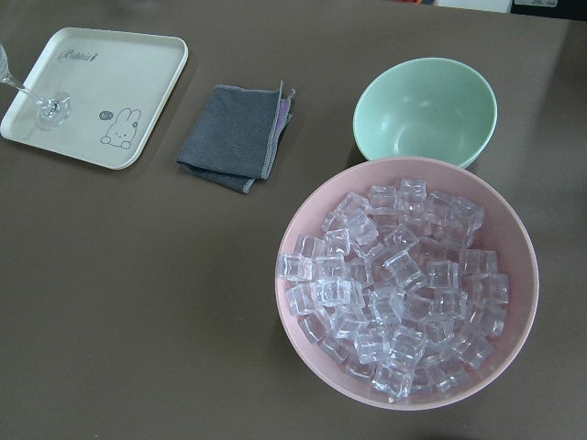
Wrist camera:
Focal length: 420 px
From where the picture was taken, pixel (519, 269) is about 12.3in away.
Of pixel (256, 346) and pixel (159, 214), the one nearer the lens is pixel (256, 346).
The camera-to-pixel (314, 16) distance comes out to 22.7in.
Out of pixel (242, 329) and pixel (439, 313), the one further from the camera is pixel (242, 329).
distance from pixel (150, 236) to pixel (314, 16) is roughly 14.4in
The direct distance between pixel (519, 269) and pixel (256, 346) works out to 10.4in.
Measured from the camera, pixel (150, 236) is 21.2in away.
